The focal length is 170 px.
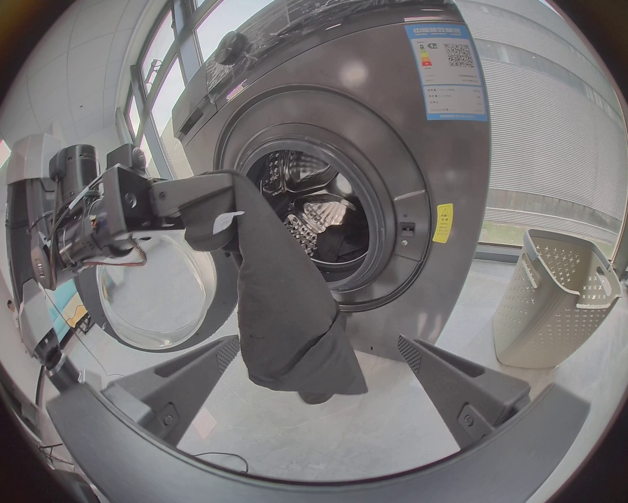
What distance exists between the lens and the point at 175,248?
30.0 cm

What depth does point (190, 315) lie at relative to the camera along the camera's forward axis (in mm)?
337

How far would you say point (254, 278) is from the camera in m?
0.14

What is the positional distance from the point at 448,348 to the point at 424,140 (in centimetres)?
61.3

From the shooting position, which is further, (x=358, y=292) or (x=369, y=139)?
(x=358, y=292)

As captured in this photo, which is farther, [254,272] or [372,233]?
[372,233]

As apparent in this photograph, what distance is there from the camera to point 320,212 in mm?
614

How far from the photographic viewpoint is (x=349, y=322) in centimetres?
41.7

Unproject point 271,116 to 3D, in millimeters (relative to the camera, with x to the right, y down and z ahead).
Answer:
(-63, -200, 206)

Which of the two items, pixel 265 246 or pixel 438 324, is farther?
pixel 438 324

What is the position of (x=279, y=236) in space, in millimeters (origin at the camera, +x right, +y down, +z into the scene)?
(-31, -13, 149)

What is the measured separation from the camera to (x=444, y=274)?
0.22 meters

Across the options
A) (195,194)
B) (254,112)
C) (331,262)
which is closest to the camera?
(195,194)

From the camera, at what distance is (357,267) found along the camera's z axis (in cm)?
36.6

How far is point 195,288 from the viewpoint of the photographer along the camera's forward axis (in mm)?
331

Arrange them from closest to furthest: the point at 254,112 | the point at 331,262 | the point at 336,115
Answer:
the point at 336,115 → the point at 254,112 → the point at 331,262

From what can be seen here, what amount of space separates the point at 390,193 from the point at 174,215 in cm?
24.1

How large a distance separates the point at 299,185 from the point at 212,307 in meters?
0.49

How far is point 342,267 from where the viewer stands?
1.350 feet

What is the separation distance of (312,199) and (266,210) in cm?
49.6

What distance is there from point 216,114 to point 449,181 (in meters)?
0.38

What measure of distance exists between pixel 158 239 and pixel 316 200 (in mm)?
497

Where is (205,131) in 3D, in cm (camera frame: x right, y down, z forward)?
(-22.4, -24.7, 26.8)
